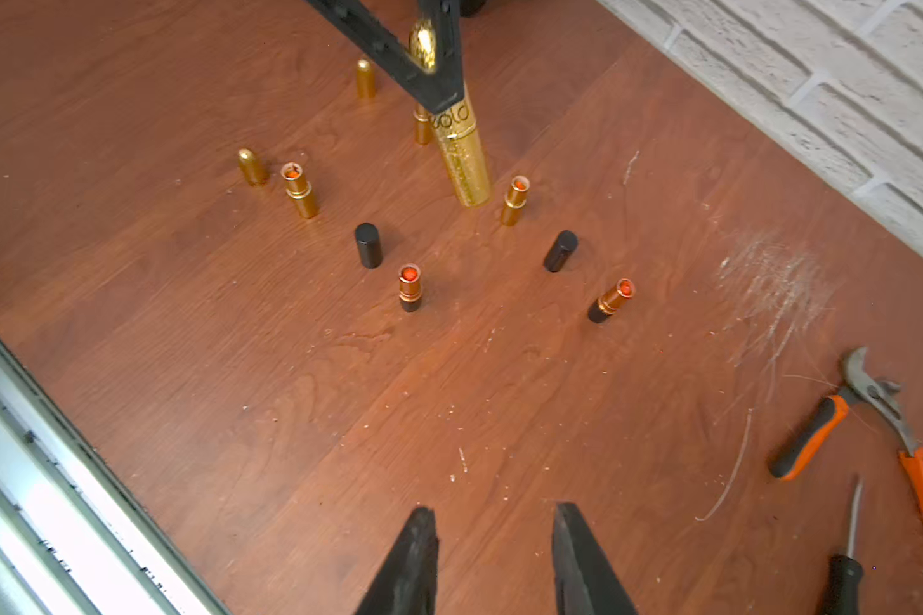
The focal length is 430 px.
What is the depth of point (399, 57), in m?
0.152
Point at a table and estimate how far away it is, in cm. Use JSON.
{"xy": [306, 430], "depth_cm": 34.1}
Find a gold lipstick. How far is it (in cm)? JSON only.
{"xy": [462, 158], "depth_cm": 18.5}
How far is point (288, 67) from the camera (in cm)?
45.8
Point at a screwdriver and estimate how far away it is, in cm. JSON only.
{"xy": [842, 602], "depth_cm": 35.1}
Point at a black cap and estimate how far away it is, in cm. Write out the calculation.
Pixel: (366, 246)
Endpoints: (364, 222), (374, 268)
Apparent size = √((374 - 364)² + (268 - 222)²) = 47 px
True size ≈ 4.2 cm
Depth = focal length · true size / apparent size = 430 · 4.2 / 47 = 38.4 cm
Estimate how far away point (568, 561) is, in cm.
8.3
